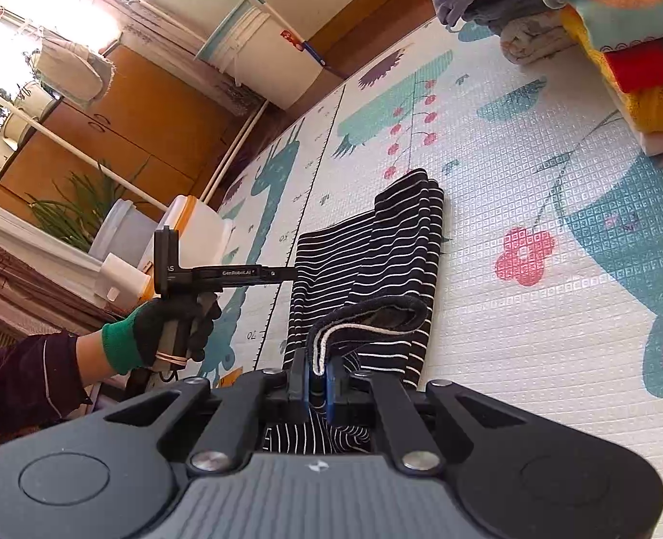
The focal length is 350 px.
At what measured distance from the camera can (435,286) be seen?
0.343 m

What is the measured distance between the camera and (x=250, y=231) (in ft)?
2.909

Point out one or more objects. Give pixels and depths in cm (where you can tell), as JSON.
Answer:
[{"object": "stacked clothes", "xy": [585, 19]}, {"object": "striped garment", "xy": [368, 256], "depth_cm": 42.8}, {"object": "mat", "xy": [561, 333], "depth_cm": 22.1}]

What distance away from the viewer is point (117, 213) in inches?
42.79

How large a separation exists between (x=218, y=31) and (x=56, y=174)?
3.022 feet

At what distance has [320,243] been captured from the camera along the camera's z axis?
0.515 m

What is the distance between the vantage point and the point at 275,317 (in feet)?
1.854

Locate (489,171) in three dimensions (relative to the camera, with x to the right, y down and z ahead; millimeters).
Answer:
(173, -107, 354)

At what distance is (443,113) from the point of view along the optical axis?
0.473 metres

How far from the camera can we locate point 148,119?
1561 millimetres

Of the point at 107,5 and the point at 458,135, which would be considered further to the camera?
the point at 107,5

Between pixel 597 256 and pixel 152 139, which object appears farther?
pixel 152 139

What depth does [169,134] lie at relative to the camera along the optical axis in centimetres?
162.2

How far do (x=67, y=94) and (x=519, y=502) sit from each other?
1794 millimetres

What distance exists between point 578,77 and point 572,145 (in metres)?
0.110

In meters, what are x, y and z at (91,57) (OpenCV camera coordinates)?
(-0.946, -0.855, 1.000)

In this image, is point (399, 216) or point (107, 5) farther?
point (107, 5)

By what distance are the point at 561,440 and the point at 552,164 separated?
1.043 ft
